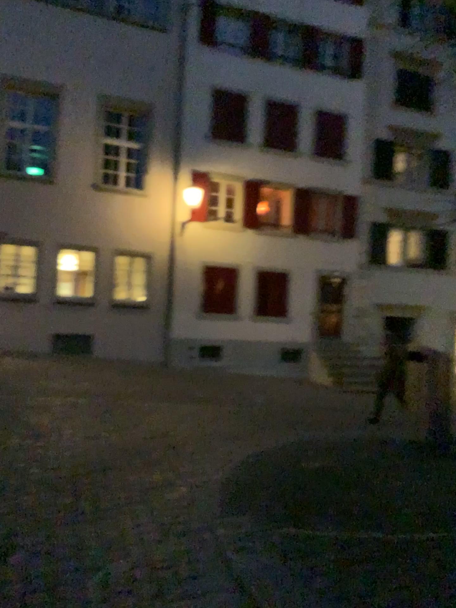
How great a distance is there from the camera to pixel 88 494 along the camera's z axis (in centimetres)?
364

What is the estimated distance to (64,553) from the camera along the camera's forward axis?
2734 millimetres

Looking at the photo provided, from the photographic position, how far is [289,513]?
337cm

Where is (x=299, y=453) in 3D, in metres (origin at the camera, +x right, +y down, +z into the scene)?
(0.68, 1.48, 4.84)

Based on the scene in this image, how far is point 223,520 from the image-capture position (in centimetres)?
324

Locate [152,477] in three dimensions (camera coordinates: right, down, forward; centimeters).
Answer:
(-61, 146, 414)

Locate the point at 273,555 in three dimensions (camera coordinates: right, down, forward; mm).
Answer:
(240, 1349, 2666)

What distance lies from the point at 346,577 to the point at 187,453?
256 cm

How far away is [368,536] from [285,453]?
1.76m

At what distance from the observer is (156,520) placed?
3275 millimetres

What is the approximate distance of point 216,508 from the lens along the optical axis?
348 cm

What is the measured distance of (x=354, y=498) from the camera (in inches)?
148

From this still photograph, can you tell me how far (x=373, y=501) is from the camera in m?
3.74

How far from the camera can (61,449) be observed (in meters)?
4.59
